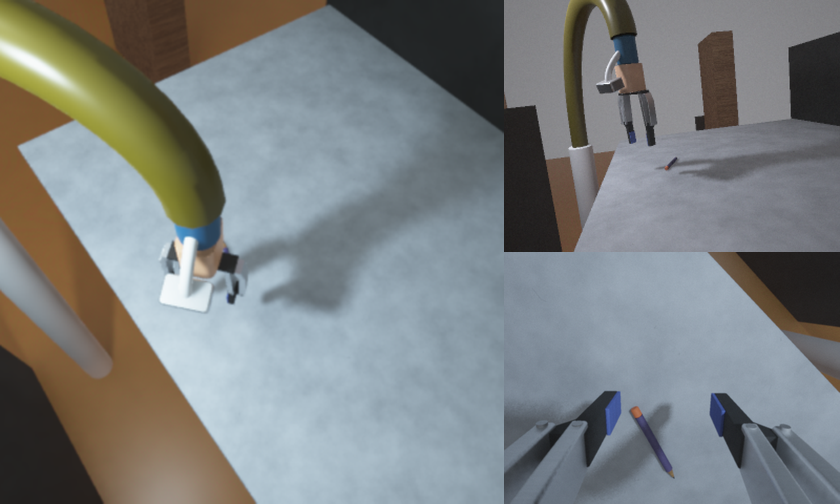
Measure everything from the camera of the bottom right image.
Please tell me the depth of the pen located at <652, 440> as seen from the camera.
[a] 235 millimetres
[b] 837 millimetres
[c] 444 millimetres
a
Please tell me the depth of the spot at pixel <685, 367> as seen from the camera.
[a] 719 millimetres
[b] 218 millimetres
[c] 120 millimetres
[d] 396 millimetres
b
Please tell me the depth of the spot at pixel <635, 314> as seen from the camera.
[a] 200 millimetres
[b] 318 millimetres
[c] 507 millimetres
a
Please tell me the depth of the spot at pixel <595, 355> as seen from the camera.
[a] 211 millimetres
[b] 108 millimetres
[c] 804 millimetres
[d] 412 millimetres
a
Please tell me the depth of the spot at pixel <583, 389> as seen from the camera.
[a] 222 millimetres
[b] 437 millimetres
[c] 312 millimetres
a
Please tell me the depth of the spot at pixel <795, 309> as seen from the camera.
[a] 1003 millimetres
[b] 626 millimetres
a
